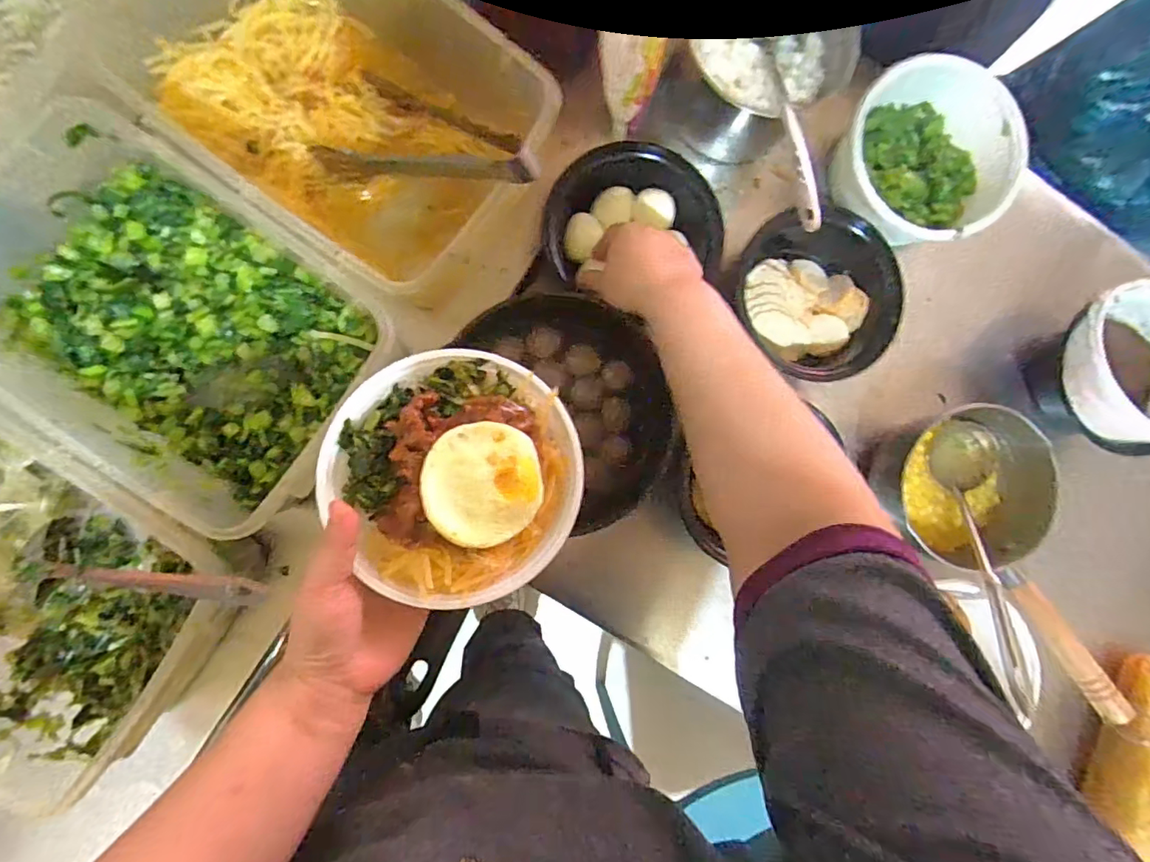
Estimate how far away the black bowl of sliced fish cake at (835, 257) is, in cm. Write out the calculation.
Opposite edges: (724, 291), (904, 290)
Actual size ~ 18.4 cm
Size in pixels = sqrt((904 - 724)**2 + (291 - 290)**2) = 180 px
Focal length ~ 530 px
Depth = focal length * actual size / size in pixels = 530 * 18.4 / 180 = 54.2 cm
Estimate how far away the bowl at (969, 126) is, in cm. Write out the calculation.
Opposite edges: (830, 162), (1028, 162)
Actual size ~ 19.9 cm
Size in pixels = 1028 - 830 = 198 px
Depth = focal length * actual size / size in pixels = 530 * 19.9 / 198 = 53.3 cm
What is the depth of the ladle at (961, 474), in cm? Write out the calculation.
Opposite edges: (978, 425), (1025, 727)
Actual size ~ 30.0 cm
Size in pixels = sqrt((1025 - 978)**2 + (727 - 425)**2) = 306 px
Depth = focal length * actual size / size in pixels = 530 * 30.0 / 306 = 52.0 cm
